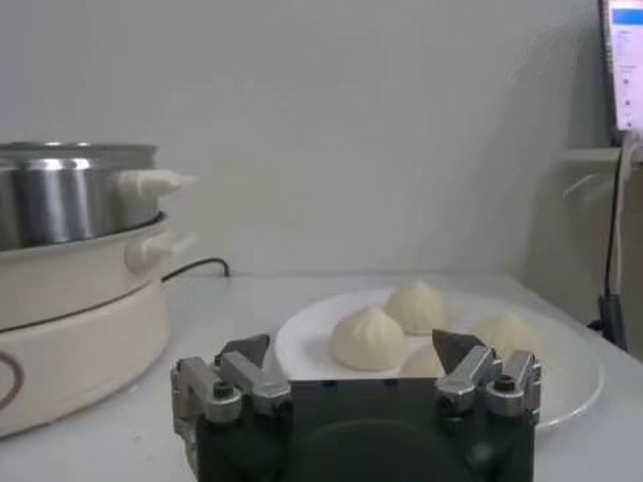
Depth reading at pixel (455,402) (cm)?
14.5 centimeters
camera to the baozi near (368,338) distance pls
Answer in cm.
42.9 centimeters
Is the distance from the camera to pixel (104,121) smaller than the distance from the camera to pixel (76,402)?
no
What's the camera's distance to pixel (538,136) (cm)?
75.0 centimeters
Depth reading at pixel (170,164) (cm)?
74.3 centimeters
